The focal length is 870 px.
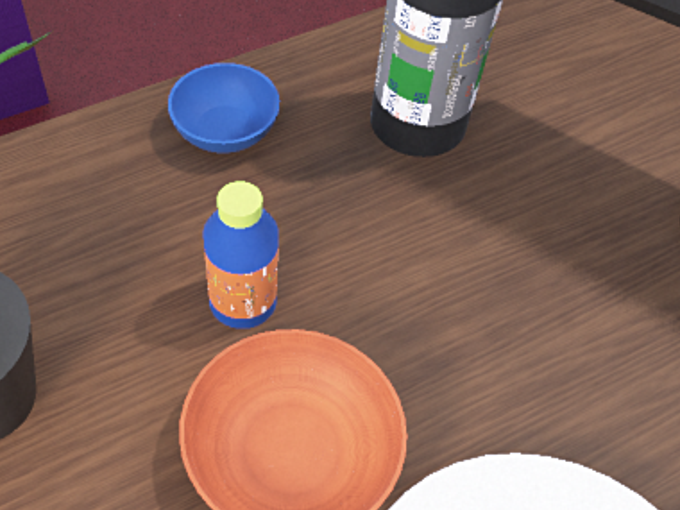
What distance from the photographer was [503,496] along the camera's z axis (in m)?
0.599

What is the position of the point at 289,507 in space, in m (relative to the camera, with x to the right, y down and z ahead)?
(-0.035, 0.170, 0.590)

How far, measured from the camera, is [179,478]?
0.600 m

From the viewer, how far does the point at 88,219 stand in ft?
2.365

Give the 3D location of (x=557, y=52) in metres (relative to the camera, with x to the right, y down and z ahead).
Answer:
(0.211, -0.197, 0.876)

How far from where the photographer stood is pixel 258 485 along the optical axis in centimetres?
59.8

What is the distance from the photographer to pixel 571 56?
0.875 meters

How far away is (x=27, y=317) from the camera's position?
554mm

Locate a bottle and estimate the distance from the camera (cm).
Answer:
[242, 258], 59.8 cm

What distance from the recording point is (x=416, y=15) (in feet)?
2.187

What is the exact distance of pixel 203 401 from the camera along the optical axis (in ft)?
1.988

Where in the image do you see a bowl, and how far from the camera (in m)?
(224, 106), 0.800 m
